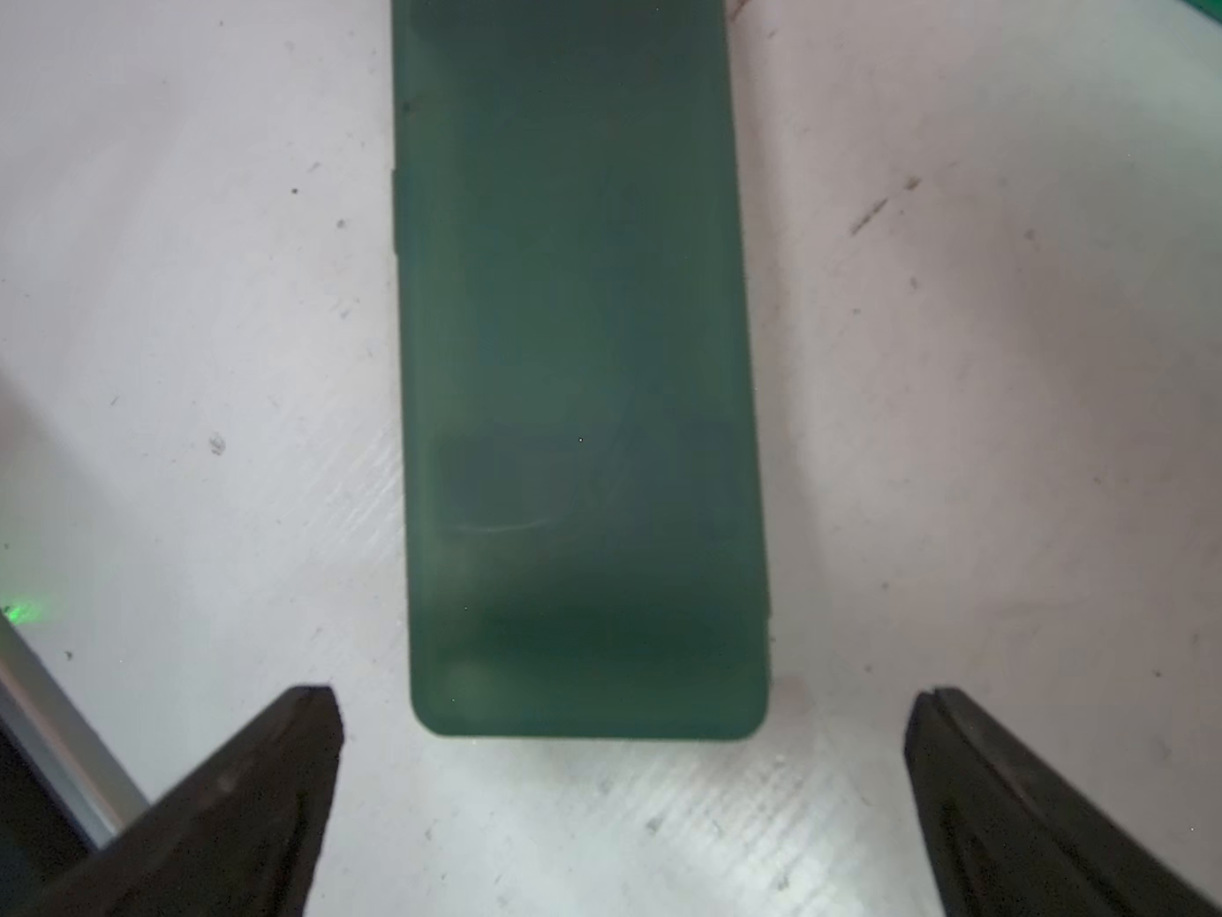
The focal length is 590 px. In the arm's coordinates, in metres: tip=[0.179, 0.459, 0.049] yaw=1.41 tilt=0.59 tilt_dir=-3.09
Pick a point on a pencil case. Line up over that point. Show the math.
Pencil case: at (568, 297)
Spot straight below the gripper: (657, 686)
Gap right in the image ~ -0.018 m
Gap up in the image ~ 0.070 m
Image right, in the arm's axes = (cos(yaw), sin(yaw)) = (cos(1.41), sin(1.41)) = (0.160, 0.987)
Image up, in the arm's axes = (-sin(yaw), cos(yaw)) = (-0.987, 0.160)
Move = gap right * image right + gap up * image up = -0.018 * (0.160, 0.987) + 0.070 * (-0.987, 0.160) = (-0.072, -0.007) m
Target = tip + move = (0.179, 0.459) + (-0.072, -0.007) = (0.107, 0.452) m
Distance to move = sqrt((-0.072)**2 + (-0.007)**2) = 0.072 m
Already lined up (within 0.02 m)? 0.072 >= 0.02, so no
